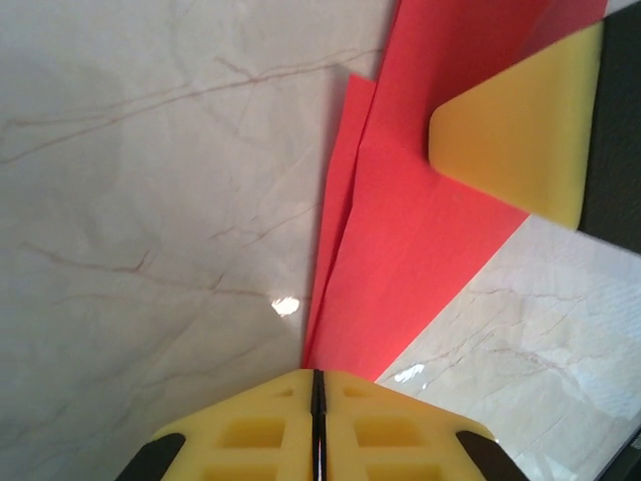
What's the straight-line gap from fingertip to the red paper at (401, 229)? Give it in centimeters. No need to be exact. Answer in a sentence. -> Right now, the red paper at (401, 229) is 5 cm from the gripper tips.
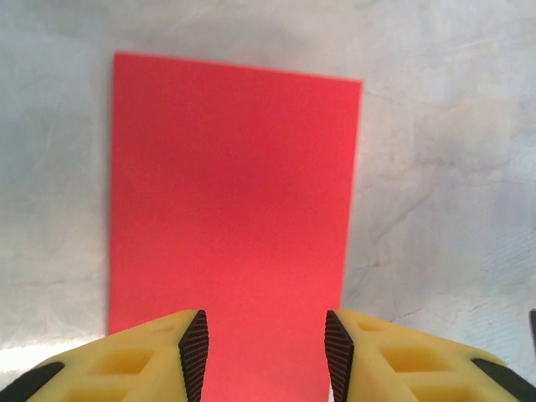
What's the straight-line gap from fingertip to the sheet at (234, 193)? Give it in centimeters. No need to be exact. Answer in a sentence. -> Right now, the sheet at (234, 193) is 8 cm from the gripper tips.
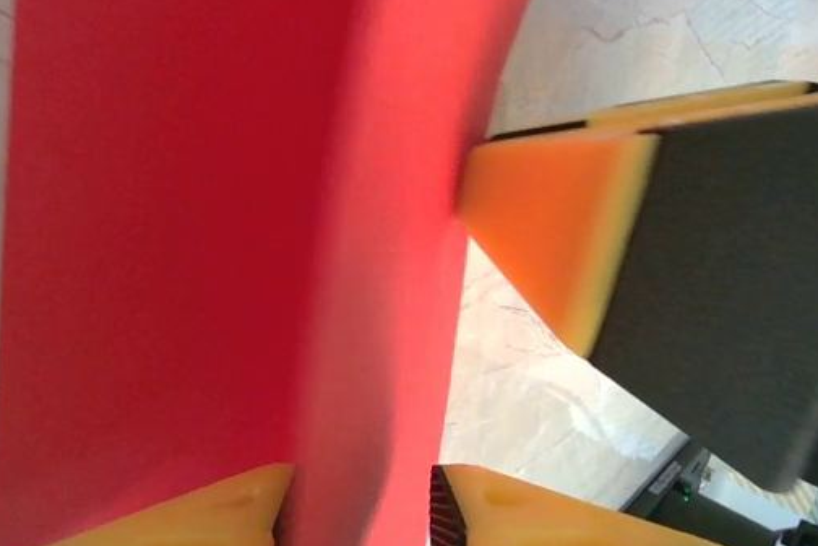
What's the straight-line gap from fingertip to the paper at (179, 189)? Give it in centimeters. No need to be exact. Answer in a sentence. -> Right now, the paper at (179, 189) is 5 cm from the gripper tips.
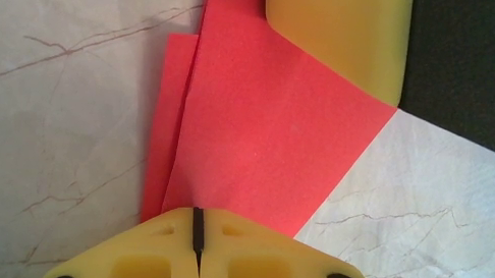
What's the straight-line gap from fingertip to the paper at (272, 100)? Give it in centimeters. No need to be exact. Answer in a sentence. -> Right now, the paper at (272, 100) is 4 cm from the gripper tips.
